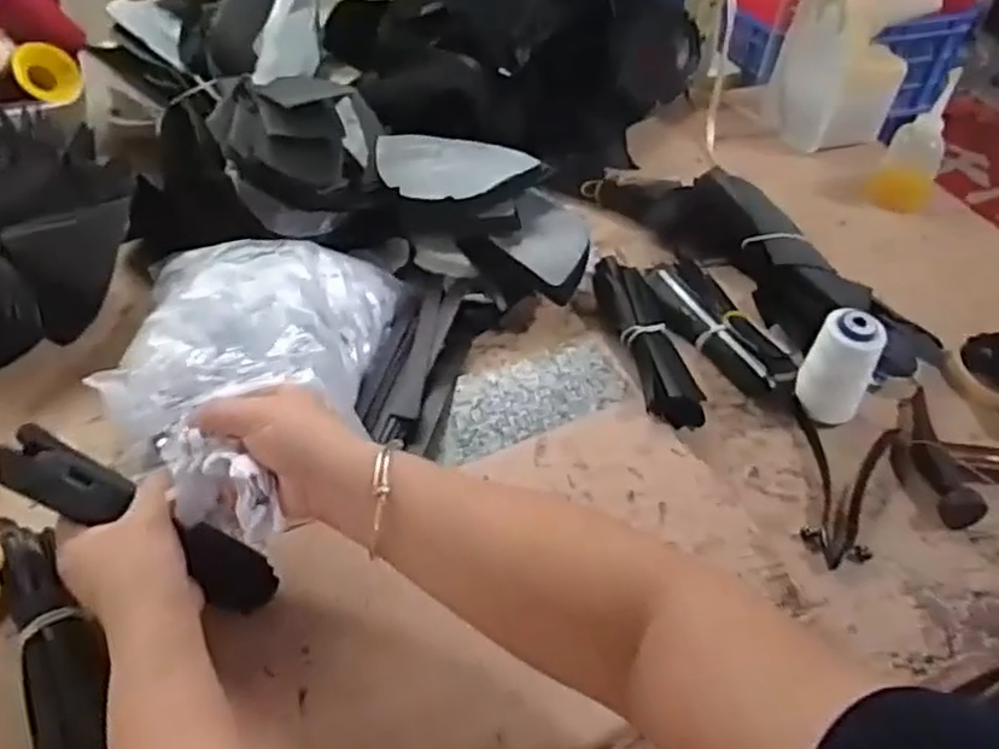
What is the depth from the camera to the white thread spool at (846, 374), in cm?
66.3
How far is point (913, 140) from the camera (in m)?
0.89
